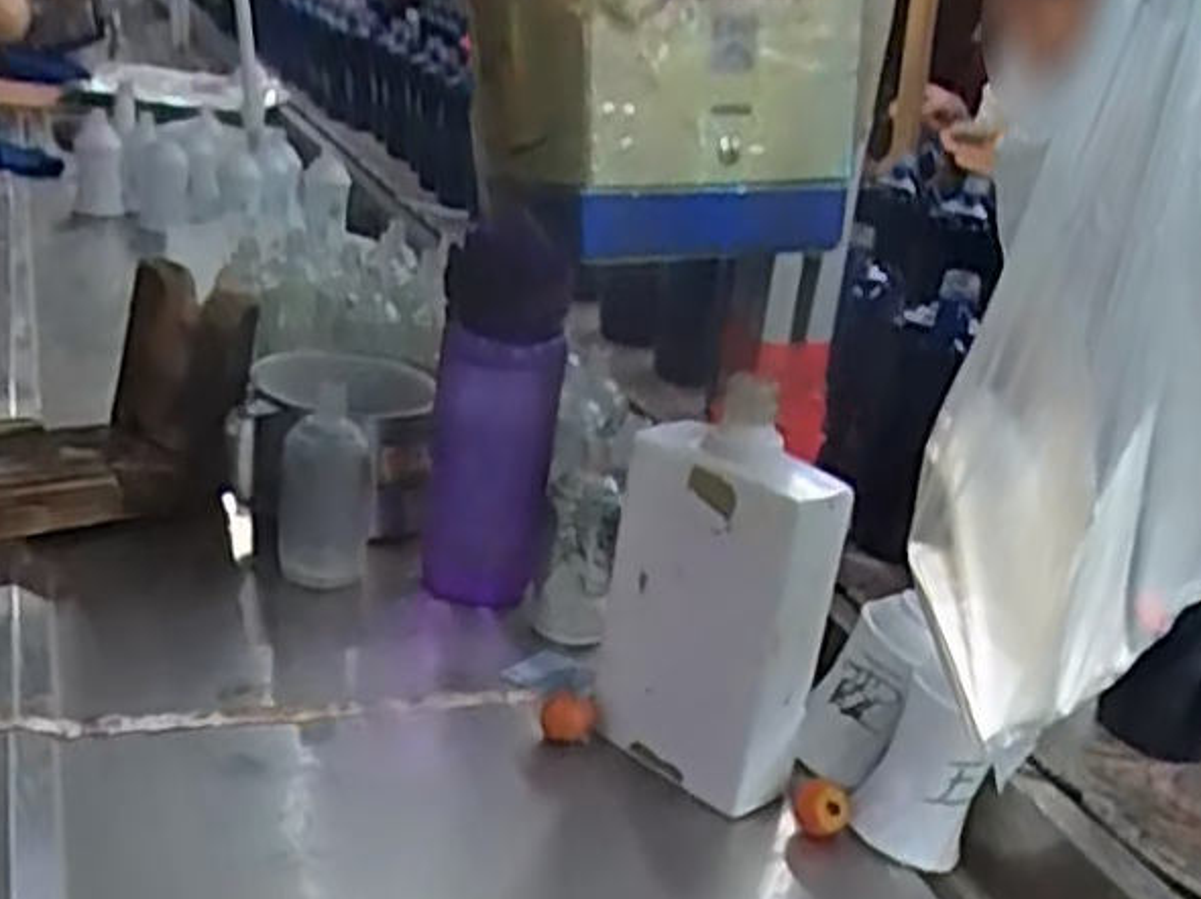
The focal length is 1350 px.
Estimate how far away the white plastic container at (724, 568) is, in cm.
67.5
